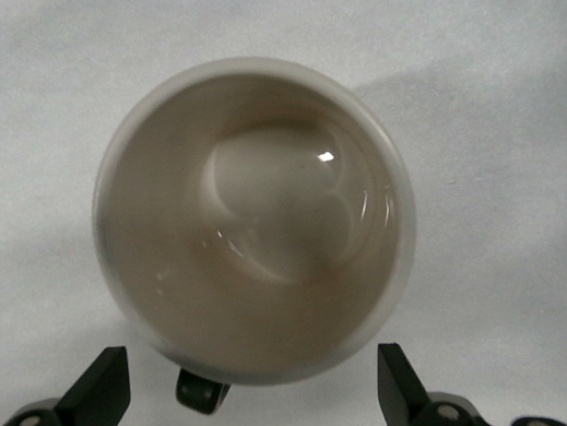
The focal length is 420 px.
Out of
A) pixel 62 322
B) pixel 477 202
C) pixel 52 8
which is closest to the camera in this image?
pixel 477 202

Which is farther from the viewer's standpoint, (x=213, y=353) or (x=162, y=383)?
(x=162, y=383)

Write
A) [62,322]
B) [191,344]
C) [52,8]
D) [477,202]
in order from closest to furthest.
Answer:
[191,344] → [477,202] → [52,8] → [62,322]

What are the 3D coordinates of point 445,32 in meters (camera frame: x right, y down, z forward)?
(0.071, -0.079, 0.182)

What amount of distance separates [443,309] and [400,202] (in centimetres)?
5.3

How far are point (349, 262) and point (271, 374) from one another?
2.98 inches

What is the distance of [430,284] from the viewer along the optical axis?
0.195 m

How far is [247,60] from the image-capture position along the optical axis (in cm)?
19.4

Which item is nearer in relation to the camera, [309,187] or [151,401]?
[309,187]

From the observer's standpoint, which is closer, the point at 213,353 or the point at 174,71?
the point at 213,353

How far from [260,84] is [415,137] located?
74 mm

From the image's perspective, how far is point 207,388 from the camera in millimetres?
154

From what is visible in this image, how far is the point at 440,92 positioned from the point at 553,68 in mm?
46

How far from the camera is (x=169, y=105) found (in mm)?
144

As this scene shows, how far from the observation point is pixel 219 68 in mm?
197

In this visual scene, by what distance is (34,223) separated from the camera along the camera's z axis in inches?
8.92

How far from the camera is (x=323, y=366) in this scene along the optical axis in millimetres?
141

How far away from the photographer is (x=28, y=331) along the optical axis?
234 millimetres

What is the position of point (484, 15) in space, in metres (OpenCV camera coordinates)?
(0.087, -0.085, 0.178)

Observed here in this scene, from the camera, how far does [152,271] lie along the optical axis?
14.7 cm

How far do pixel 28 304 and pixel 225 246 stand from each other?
123mm

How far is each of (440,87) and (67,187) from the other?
0.630 feet

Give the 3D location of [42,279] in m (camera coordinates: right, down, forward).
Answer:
(-0.131, 0.036, 0.229)
